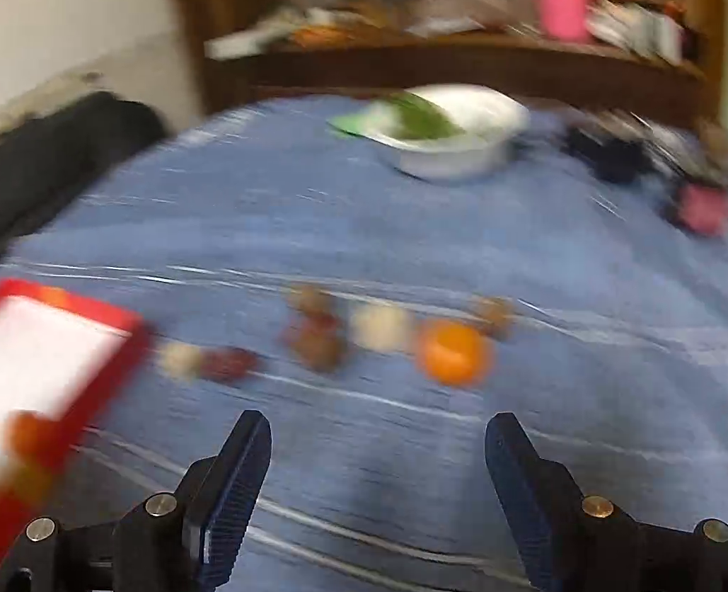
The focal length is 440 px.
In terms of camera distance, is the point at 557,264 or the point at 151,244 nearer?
the point at 557,264

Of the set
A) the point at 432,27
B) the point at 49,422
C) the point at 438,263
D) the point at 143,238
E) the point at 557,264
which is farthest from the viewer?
the point at 432,27

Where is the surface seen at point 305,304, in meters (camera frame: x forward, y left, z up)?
(0.256, 0.034, -0.005)

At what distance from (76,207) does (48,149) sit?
31.89 inches

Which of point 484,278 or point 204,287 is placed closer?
point 484,278

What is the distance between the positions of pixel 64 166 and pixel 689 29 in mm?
1539

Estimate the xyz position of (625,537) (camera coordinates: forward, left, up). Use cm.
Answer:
(5.9, -4.7, -4.3)

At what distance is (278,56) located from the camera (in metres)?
0.93

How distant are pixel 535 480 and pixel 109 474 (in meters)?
0.21

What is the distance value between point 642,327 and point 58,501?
0.34m

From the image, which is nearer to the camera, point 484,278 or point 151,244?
point 484,278

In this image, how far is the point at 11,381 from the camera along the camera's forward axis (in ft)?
0.84

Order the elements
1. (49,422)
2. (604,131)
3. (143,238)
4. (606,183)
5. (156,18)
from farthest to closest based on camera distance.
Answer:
1. (156,18)
2. (143,238)
3. (606,183)
4. (604,131)
5. (49,422)

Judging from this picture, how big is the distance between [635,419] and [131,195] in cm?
57.0

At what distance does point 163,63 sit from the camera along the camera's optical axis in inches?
54.00

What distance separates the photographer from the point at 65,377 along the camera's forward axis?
252 mm

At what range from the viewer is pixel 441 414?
0.20 meters

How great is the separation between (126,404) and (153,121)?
52.96 inches

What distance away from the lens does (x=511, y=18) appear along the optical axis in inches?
25.35

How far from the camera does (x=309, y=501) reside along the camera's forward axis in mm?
172

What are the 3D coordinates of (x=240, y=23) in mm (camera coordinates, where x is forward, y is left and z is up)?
(1073, 369, 812)

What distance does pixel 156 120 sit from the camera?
4.155 feet

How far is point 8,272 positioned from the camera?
1.341ft
